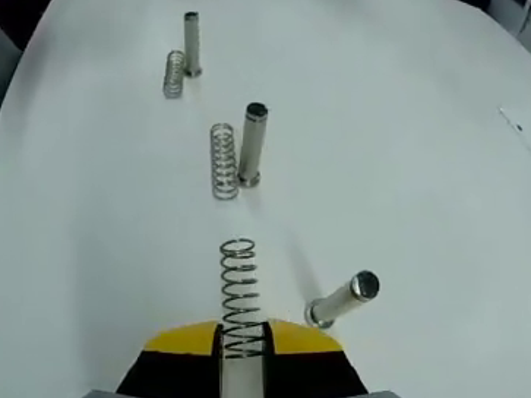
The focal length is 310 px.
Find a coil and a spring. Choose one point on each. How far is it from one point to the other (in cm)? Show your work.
Coil: at (176, 65), depth ≈ 25.3 cm
Spring: at (250, 346), depth ≈ 14.1 cm
Offset in the image plane ≈ 19.5 cm
Depth offset = 25.3 − 14.1 = 11.2 cm
Total distance = √(offset in the image plane² + depth offset²) = √(19.5² + 11.2²) = 22.5 cm
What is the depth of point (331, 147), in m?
0.218
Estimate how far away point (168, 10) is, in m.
0.340
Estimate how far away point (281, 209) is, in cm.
18.5
